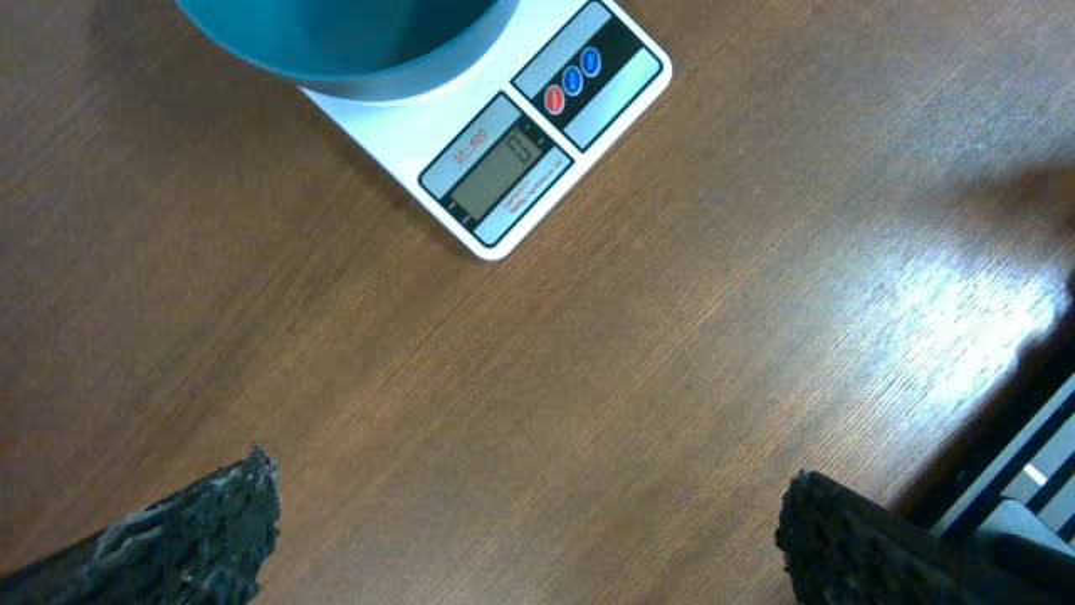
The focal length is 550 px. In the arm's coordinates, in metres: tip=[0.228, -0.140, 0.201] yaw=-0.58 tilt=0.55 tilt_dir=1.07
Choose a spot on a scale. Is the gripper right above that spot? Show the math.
Scale: pixel (523, 153)
Going straight down, the gripper lands at: (554, 397)
Error right in the picture ≈ -0.018 m
Error up in the picture ≈ 0.133 m
Picture right, in the arm's axes = (cos(yaw), sin(yaw)) = (cos(-0.58), sin(-0.58)) = (0.836, -0.548)
Picture up, in the arm's axes = (-sin(yaw), cos(yaw)) = (0.548, 0.836)
Move = error right × picture right + error up × picture up = -0.018 × (0.836, -0.548) + 0.133 × (0.548, 0.836) = (0.058, 0.121) m
New position = tip + move = (0.228, -0.140) + (0.058, 0.121) = (0.286, -0.019) m
Length of the move = √(0.058² + 0.121²) = 0.134 m
Lined up (within 0.02 m)? 0.134 ≥ 0.02, so no
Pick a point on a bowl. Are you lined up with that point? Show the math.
Bowl: pixel (345, 42)
Going straight down, the gripper lands at: (554, 397)
Error right in the picture ≈ -0.119 m
Error up in the picture ≈ 0.198 m
Picture right, in the arm's axes = (cos(yaw), sin(yaw)) = (cos(-0.58), sin(-0.58)) = (0.836, -0.548)
Picture up, in the arm's axes = (-sin(yaw), cos(yaw)) = (0.548, 0.836)
Move = error right × picture right + error up × picture up = -0.119 × (0.836, -0.548) + 0.198 × (0.548, 0.836) = (0.009, 0.231) m
New position = tip + move = (0.228, -0.140) + (0.009, 0.231) = (0.237, 0.091) m
Length of the move = √(0.009² + 0.231²) = 0.231 m
Lined up (within 0.02 m)? 0.231 ≥ 0.02, so no
